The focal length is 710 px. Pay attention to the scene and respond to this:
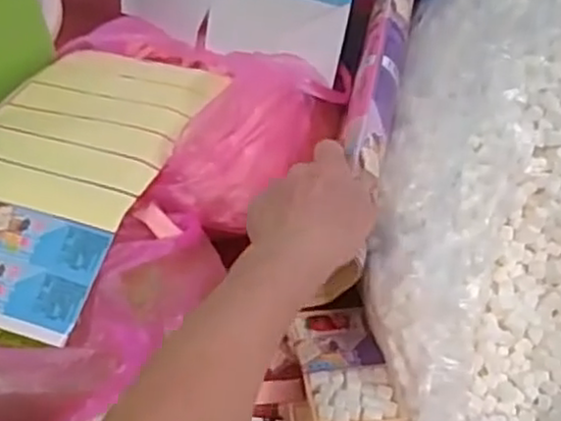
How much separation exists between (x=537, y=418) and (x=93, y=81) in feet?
1.621

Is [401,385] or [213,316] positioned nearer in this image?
[213,316]

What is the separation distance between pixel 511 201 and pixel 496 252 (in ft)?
0.140

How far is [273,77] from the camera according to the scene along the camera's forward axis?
2.153 feet

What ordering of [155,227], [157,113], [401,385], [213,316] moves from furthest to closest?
[157,113] > [155,227] > [401,385] > [213,316]

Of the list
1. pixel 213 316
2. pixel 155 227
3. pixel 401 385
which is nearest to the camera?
pixel 213 316

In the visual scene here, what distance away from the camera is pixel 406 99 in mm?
637

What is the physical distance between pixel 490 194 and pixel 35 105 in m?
0.407

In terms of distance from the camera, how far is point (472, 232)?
551 mm

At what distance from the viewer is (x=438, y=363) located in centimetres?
49.5

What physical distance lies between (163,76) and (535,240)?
38.1 cm

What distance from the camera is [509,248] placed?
1.888 ft

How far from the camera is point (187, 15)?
861 millimetres

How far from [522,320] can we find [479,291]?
53mm

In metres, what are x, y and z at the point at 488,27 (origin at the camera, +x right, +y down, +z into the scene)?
(0.180, -0.156, 0.625)

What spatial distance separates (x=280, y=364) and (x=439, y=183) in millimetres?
195

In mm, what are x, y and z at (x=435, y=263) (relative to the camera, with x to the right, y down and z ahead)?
(118, 40, 531)

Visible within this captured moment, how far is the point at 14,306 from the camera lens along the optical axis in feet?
1.708

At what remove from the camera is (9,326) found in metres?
0.517

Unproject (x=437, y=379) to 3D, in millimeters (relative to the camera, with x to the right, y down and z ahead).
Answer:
(113, 121, 495)

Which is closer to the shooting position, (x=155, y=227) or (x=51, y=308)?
(x=51, y=308)

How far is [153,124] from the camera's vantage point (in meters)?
0.641

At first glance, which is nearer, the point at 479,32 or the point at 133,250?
the point at 133,250
